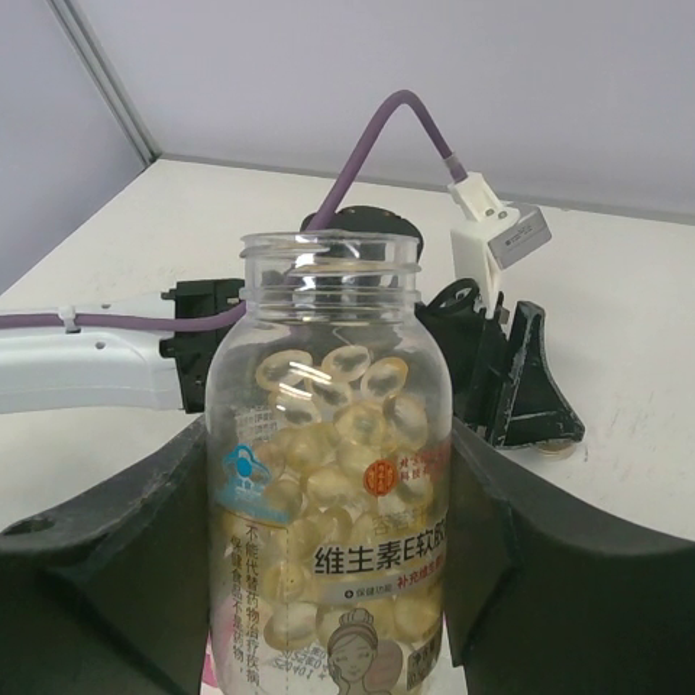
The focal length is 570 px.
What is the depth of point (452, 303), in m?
0.361
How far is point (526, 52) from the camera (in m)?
0.553
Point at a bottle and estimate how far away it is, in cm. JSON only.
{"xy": [327, 411], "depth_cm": 9.1}
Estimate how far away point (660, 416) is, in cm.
43.1
